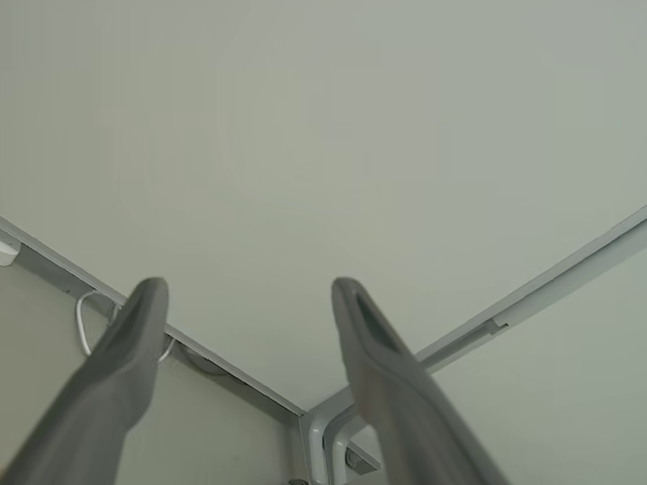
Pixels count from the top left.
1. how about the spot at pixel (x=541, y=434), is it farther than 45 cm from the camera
Yes
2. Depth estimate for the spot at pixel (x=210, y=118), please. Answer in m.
Somewhere near 0.589 m.
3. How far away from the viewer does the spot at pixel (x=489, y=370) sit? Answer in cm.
It's about 91.4 cm away.
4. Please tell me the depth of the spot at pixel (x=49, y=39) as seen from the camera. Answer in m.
Estimated at 0.510 m.
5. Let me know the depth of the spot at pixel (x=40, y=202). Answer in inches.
Somewhere near 24.2 in.
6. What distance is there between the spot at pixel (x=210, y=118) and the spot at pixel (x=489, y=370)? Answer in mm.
Looks like 721 mm.
